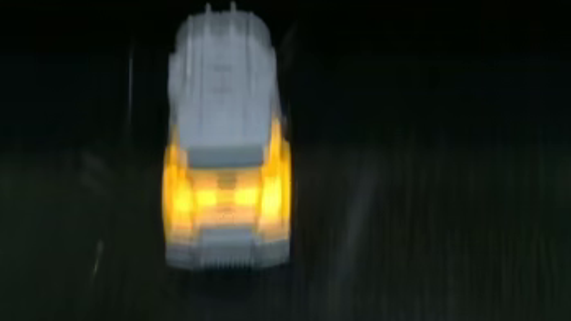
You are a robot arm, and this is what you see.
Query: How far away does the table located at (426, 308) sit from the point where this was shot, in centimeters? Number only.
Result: 24.4
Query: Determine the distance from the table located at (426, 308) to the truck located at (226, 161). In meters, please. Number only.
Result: 0.115
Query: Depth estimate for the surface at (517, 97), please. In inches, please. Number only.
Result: 13.0
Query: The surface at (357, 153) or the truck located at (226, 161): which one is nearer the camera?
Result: truck located at (226, 161)
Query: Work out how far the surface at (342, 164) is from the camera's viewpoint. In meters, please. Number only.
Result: 0.295
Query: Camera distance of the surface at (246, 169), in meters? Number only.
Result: 0.215
